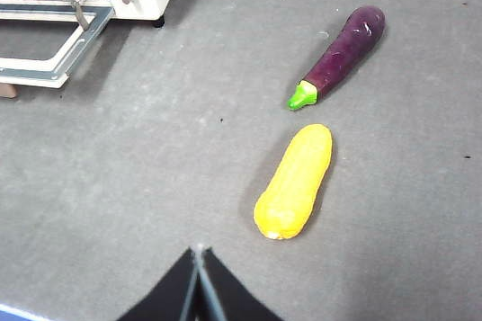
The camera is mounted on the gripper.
Would you mind estimating how wide the eggplant at (362, 30) is? Measure in inches. Digits only.
1.4

